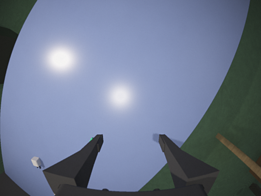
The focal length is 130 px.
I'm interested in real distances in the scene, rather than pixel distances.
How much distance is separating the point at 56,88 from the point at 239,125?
169.6 centimetres

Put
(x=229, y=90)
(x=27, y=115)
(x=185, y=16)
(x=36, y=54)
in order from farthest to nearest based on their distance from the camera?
(x=229, y=90)
(x=27, y=115)
(x=36, y=54)
(x=185, y=16)

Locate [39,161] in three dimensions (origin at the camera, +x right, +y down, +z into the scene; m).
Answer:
(-0.282, 0.198, 0.284)

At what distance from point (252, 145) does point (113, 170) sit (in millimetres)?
2058

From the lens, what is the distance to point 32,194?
0.347m

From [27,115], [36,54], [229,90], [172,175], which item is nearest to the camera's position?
[172,175]

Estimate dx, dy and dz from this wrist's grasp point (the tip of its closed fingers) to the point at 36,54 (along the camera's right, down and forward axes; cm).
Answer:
(-22.9, -16.2, 6.5)

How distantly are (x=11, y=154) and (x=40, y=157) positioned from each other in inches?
8.06

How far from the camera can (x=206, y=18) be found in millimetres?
206

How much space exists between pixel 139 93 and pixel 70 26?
20.9 cm

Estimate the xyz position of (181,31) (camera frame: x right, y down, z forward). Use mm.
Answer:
(102, -135, 217)

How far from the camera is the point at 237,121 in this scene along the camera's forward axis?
1.048 m

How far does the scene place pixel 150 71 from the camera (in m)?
0.234

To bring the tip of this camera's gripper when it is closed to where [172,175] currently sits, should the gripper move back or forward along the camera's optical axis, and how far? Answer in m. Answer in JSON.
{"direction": "back", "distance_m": 0.064}

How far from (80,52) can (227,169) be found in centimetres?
204.2

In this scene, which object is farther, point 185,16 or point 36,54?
point 36,54

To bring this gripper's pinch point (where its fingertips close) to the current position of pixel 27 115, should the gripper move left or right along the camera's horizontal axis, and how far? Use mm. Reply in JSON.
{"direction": "left", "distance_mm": 285}

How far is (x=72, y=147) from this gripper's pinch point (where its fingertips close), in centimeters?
19.0

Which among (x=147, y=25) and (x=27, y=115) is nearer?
(x=147, y=25)

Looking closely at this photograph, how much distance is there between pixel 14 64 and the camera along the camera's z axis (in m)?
0.239

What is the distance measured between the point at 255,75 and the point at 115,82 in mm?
1665

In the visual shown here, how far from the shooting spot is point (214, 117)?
1047 millimetres

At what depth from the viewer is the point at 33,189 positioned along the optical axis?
33.5 cm

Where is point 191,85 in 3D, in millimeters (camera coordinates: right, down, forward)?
(126, -26, 236)

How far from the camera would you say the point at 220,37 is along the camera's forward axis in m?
0.212

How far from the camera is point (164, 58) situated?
0.751 ft

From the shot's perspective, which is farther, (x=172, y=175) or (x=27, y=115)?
(x=27, y=115)
